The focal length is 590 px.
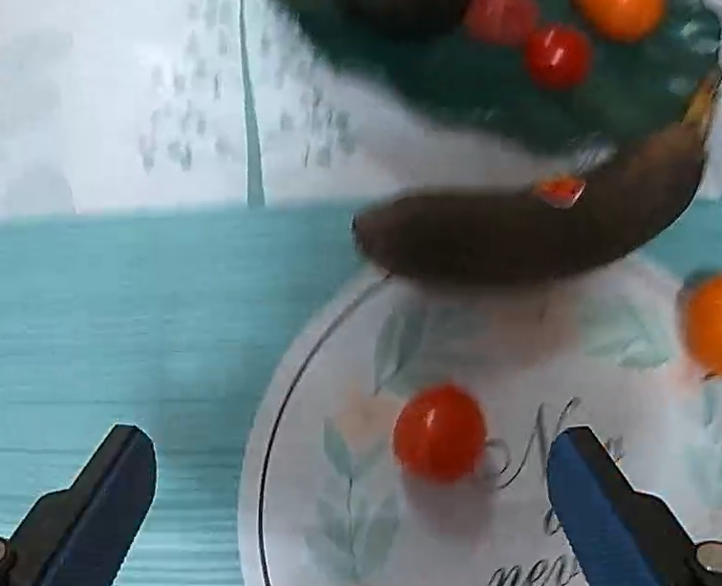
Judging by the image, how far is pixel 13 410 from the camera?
17.1 cm

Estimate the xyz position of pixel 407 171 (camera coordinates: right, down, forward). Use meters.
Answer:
(0.018, -0.046, 0.217)

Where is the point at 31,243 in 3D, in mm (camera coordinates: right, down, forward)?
(-121, -18, 192)

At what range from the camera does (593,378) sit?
19.6cm

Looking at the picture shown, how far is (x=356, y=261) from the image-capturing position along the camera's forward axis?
20.3 cm

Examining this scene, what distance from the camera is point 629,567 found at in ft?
0.25

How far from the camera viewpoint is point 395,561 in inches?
6.65

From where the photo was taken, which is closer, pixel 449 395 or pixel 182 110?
pixel 449 395

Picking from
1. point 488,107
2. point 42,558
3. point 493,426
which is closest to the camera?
point 42,558

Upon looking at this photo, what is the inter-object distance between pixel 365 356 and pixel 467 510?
0.198ft

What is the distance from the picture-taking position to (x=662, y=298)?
210 millimetres

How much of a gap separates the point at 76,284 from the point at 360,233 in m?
0.10

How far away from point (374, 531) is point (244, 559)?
41mm

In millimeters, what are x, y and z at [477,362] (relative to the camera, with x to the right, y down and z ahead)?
(39, 23, 194)

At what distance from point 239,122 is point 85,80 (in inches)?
2.93

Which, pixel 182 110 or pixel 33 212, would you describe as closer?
pixel 33 212

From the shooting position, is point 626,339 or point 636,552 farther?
point 626,339

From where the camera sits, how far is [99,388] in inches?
7.00

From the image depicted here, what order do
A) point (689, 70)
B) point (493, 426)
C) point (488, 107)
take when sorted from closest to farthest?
point (493, 426), point (488, 107), point (689, 70)

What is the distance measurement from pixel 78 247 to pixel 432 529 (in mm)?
155

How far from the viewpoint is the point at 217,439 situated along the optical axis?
17.7 cm

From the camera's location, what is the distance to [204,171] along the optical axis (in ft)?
0.69

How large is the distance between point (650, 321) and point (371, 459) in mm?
118
